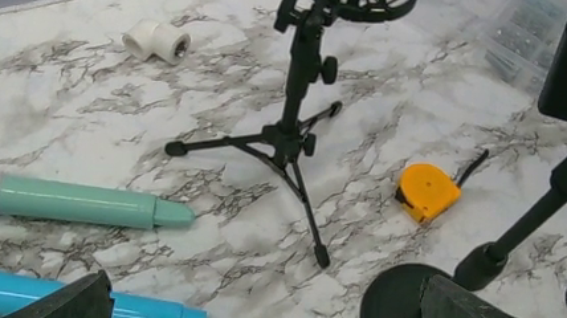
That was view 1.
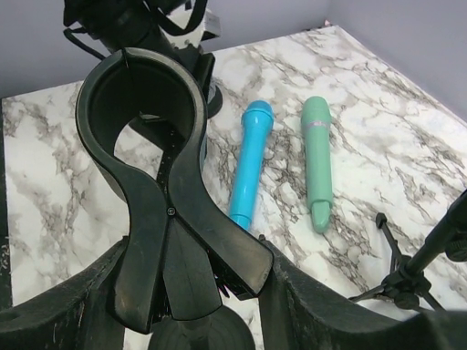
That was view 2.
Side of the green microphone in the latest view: right.
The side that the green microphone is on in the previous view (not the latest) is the left.
